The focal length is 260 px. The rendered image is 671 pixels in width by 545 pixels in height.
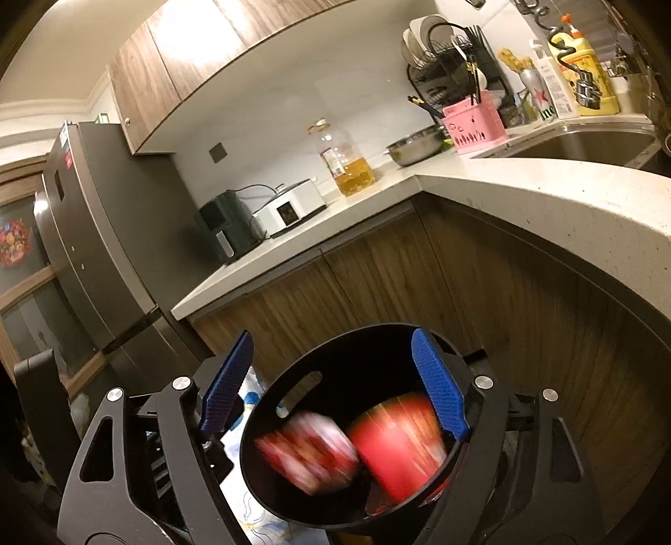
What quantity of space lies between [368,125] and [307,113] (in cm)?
30.0

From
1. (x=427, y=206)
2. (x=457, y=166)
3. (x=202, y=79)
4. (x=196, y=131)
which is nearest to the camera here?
(x=457, y=166)

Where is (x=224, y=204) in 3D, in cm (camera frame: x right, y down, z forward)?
(-49.1, -28.3, 106.1)

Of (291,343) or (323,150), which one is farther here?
(323,150)

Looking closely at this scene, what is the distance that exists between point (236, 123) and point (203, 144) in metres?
0.223

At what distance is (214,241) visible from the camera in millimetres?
1044

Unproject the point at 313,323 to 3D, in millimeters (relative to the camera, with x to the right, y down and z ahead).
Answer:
(-60, 184, 816)

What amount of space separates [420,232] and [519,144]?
37.1cm

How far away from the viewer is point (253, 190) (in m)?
1.206

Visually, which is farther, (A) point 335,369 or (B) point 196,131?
(B) point 196,131

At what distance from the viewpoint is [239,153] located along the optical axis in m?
1.154

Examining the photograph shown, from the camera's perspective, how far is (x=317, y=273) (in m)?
0.756

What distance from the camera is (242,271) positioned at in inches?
29.96

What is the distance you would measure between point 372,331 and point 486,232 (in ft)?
0.929

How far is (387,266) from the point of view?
0.730 meters

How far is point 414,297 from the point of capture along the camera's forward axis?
0.759 metres

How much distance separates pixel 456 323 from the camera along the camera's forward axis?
790mm
